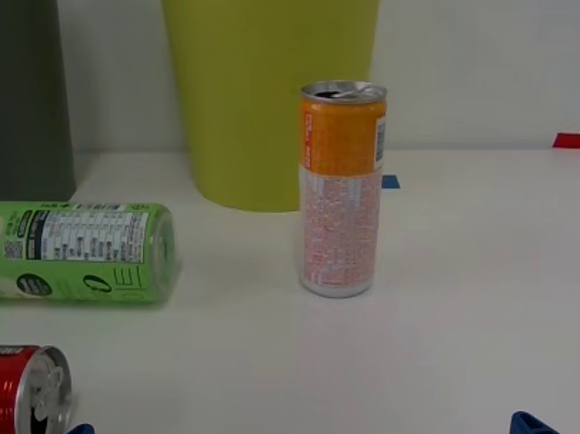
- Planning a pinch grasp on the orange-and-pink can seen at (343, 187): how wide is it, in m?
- around 0.050 metres
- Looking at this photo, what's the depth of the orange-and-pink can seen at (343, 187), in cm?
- around 33.9 centimetres
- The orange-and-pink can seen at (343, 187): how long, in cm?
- around 13.9 centimetres
